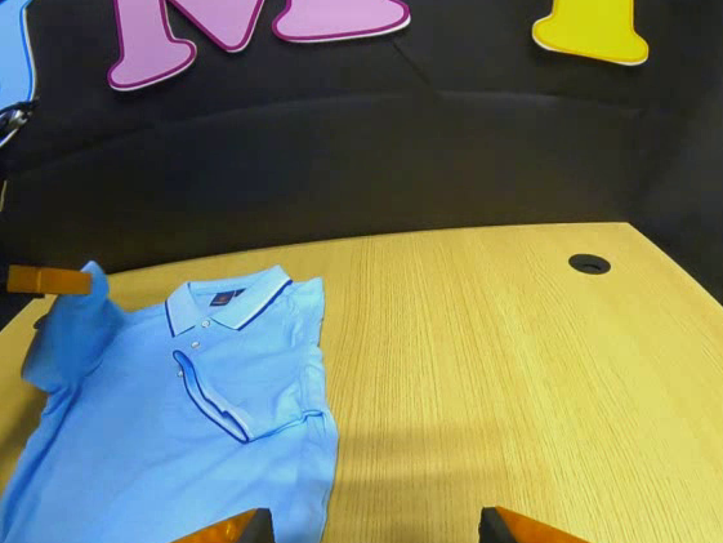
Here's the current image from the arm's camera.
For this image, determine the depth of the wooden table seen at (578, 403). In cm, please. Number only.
27.3

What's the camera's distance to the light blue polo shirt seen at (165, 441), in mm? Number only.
296

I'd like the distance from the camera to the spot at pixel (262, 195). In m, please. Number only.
0.552

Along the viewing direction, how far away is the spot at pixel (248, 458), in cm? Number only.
27.2

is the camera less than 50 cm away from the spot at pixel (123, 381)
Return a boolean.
true

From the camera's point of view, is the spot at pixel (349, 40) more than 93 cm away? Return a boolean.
false

